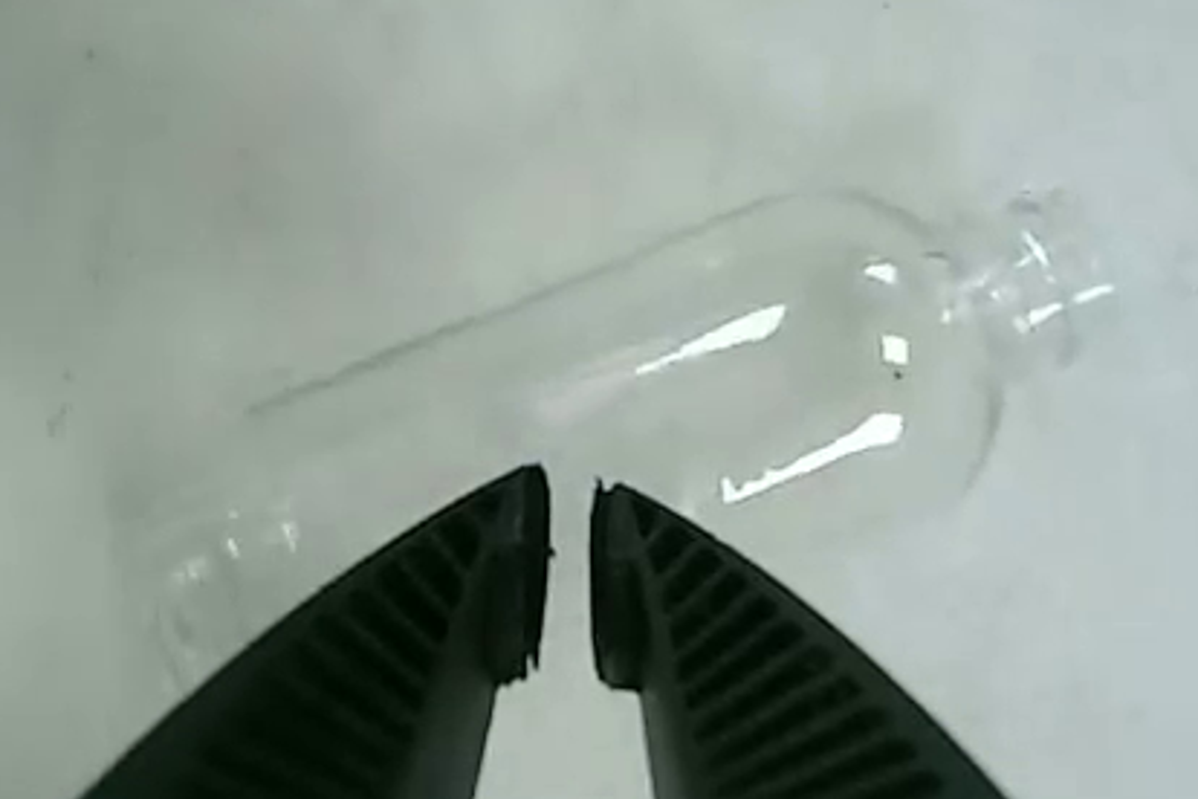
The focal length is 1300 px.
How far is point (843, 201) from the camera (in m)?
0.19
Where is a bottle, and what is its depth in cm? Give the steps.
Pixel: (797, 366)
Opposite edges: (131, 522), (1107, 296)
Size in pixels = √((1107 − 131)² + (522 − 296)²) = 1002 px
Real size ≈ 14.3 cm
Depth = focal length × real size / size in pixels = 1300 × 14.3 / 1002 = 18.6 cm
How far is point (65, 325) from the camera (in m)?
0.17
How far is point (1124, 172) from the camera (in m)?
0.19
